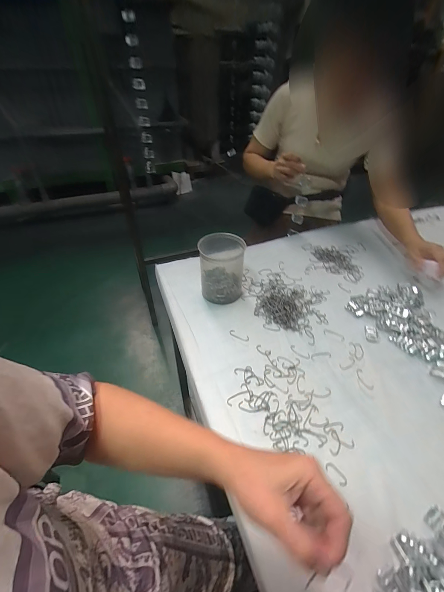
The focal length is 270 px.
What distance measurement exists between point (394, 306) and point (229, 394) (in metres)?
0.422

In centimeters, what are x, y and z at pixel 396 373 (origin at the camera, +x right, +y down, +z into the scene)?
(32.5, 14.4, 50.8)

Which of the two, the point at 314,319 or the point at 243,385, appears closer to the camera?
the point at 243,385

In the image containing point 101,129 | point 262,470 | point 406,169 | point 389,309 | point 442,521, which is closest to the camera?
point 262,470

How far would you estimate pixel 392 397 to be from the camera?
474 mm

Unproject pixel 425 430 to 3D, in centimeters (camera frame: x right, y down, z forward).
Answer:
(32.2, 21.3, 43.2)

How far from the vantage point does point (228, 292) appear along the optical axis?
62.0 cm

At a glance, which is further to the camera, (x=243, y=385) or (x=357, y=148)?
(x=357, y=148)

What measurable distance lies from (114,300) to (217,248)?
182.0 cm

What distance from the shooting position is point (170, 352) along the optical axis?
1389 millimetres

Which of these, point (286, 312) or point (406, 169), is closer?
point (286, 312)

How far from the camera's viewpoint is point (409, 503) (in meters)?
0.359

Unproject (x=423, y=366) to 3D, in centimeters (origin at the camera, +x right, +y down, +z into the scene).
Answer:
(38.2, 13.4, 51.6)

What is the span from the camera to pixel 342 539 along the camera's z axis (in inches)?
8.25

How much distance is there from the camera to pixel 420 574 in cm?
29.6

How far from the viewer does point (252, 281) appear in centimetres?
70.9

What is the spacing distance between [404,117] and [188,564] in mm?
1157

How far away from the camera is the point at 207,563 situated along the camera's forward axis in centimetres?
45.2

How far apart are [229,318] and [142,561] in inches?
16.43

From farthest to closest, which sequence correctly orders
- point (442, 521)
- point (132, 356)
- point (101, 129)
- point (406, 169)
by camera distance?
point (101, 129)
point (132, 356)
point (406, 169)
point (442, 521)

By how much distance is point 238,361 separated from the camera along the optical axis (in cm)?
52.4

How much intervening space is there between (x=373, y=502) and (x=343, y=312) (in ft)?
1.190

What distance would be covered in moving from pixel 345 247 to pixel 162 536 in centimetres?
81.3
